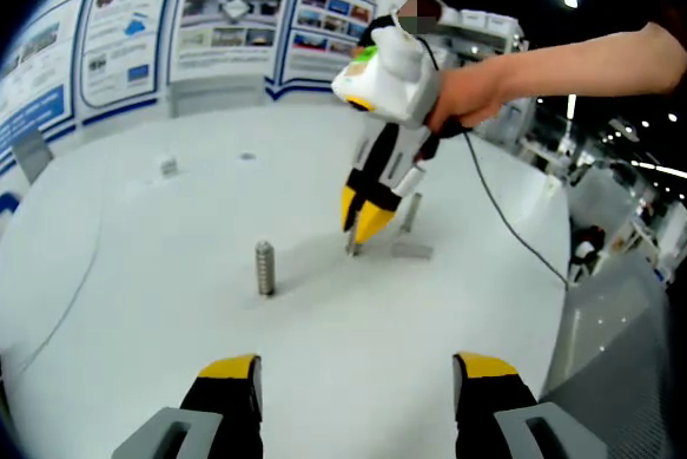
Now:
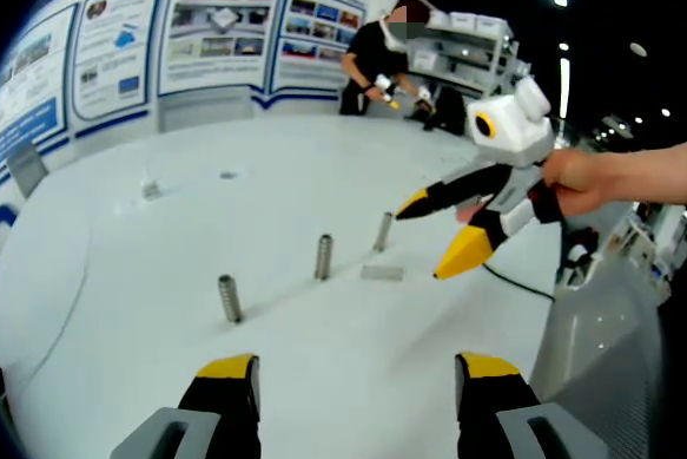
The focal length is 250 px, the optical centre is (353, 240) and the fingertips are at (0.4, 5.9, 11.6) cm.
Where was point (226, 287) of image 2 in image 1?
[265, 255]
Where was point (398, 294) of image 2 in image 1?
[429, 273]
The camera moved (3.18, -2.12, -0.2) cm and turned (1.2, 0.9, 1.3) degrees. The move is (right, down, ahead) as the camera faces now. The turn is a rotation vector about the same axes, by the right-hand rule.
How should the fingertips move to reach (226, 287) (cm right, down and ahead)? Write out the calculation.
Same point in image 1: (265, 255)
Lens distortion: too large to triangulate
Depth by eye ≈ 18.6 cm
Right of the camera ≈ -10.5 cm
Down from the camera ≈ 3.9 cm
Offset = (right, down, depth) − fingertips = (-10.5, 3.9, 18.6) − (0.4, 5.9, 11.6) = (-10.9, -2.0, 7.0) cm
If I closed now, would that point be between the fingertips? no
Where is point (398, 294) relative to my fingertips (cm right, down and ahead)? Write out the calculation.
Same point in image 1: (429, 273)
Lens distortion: small
Corrected for the turn = (429, 273) rotated by (-1.2, -0.9, -1.3) degrees = (426, 276)
Shift in x = 426 − 398 = 28 px
Pixels from centre = 426 − 353 = 73 px
Depth = (focal length × move right − pixels from centre × move ahead) / shift = (250 × 3.18 − 73 × (-0.2)) / 28 = (795 − (-14.6)) / 28 = 809.6 / 28 = 28.9 cm
Right of the camera ≈ 5.3 cm
Down from the camera ≈ 6.4 cm
Offset = (right, down, depth) − fingertips = (5.3, 6.4, 28.9) − (0.4, 5.9, 11.6) = (4.9, 0.5, 17.3) cm
If I closed now, would that point be between the fingertips? no
